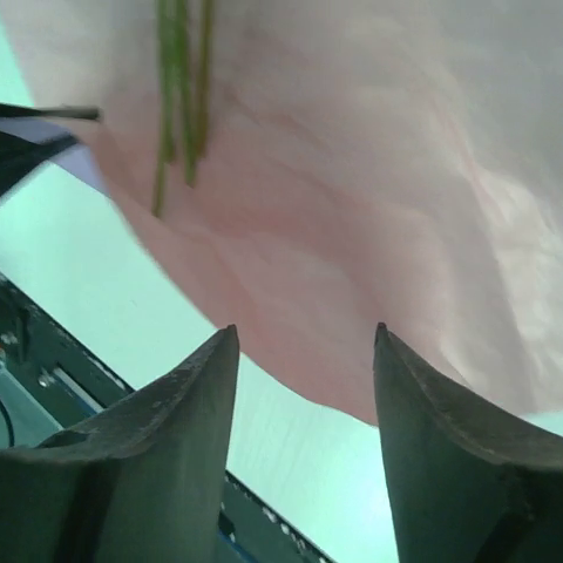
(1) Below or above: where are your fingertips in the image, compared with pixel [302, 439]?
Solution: above
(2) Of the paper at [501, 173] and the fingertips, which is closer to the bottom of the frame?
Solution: the fingertips
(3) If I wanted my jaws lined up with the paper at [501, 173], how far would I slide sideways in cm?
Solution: right by 7.5
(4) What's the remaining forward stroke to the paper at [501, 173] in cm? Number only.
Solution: 7.3
